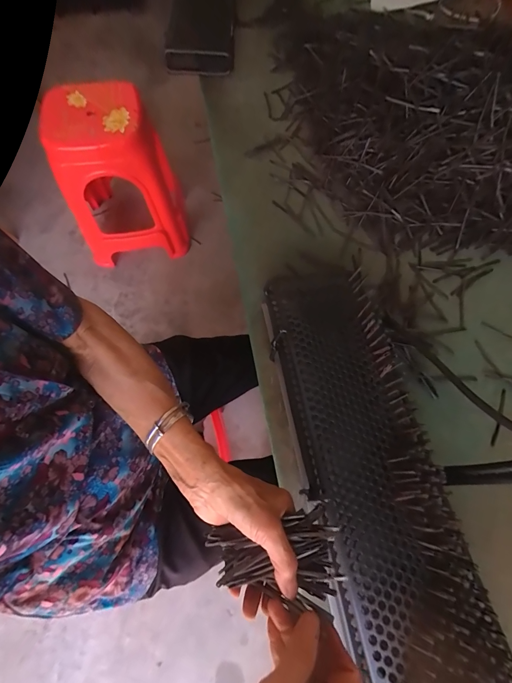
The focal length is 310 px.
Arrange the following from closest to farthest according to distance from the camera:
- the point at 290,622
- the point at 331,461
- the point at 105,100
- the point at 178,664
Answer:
1. the point at 290,622
2. the point at 331,461
3. the point at 178,664
4. the point at 105,100

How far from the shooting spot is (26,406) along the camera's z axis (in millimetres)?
262

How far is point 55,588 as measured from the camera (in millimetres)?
340

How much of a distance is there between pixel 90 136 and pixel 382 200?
85.4 cm

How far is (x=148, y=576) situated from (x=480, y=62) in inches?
37.66

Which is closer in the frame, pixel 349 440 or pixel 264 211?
pixel 349 440

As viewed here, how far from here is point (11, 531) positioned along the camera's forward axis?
237 mm

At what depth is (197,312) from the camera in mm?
1234

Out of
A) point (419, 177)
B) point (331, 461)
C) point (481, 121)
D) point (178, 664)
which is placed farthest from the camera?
point (178, 664)

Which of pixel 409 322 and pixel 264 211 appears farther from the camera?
pixel 264 211

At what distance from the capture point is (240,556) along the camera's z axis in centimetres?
28.8

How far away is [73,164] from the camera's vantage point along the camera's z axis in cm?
91.9

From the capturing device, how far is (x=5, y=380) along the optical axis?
0.24 m

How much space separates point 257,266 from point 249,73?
676 mm

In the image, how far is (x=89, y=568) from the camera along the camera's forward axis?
0.35 meters

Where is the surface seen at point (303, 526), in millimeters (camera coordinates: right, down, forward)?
(45, 175, 292)

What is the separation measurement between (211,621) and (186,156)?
1.99 m

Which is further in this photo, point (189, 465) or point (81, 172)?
point (81, 172)

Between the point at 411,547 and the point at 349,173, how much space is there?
2.158 feet

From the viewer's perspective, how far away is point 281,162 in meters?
0.70

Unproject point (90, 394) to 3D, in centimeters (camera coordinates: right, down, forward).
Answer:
(-18.9, 6.0, 35.3)

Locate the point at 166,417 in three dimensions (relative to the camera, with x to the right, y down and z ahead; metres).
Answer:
(-0.093, 0.078, 0.321)

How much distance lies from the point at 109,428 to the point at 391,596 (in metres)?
0.35
